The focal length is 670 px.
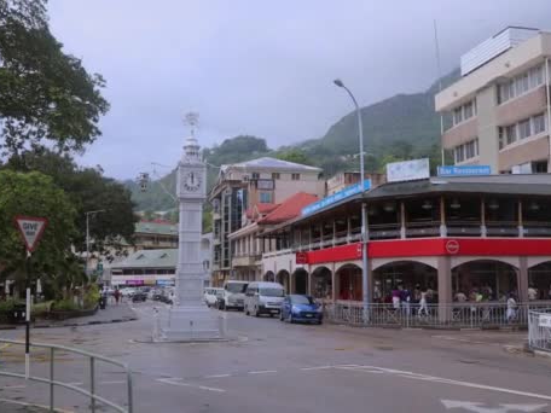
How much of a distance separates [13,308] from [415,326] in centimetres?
2182

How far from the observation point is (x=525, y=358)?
1899 cm

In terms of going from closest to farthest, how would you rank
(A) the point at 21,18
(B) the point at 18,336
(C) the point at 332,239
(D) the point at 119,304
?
(A) the point at 21,18
(B) the point at 18,336
(C) the point at 332,239
(D) the point at 119,304

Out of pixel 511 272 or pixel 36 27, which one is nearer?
pixel 36 27

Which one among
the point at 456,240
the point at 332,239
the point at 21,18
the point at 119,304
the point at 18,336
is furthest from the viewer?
the point at 119,304

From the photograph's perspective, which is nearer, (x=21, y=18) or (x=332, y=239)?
(x=21, y=18)

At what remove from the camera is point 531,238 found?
114 ft

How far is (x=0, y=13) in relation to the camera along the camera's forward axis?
787 inches

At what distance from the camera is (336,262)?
42.0m

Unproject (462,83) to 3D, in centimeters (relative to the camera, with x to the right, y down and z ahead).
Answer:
(1619, -1064, 5794)

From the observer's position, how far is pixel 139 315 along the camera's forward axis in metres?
46.8

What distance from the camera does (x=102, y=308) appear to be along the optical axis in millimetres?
61248

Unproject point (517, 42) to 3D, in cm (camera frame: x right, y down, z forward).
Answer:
(2049, -1385, 5649)

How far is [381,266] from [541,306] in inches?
335

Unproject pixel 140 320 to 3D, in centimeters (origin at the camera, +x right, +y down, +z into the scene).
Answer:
(-815, 691, 4045)

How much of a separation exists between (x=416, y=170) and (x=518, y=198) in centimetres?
557

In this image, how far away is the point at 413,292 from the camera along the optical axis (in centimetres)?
3845

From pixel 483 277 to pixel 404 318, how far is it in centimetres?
723

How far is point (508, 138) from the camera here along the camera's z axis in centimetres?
5169

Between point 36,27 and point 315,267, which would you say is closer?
point 36,27

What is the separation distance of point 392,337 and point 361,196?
10.4 meters

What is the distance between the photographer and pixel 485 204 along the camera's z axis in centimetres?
3651

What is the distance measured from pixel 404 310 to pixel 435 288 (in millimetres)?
6175
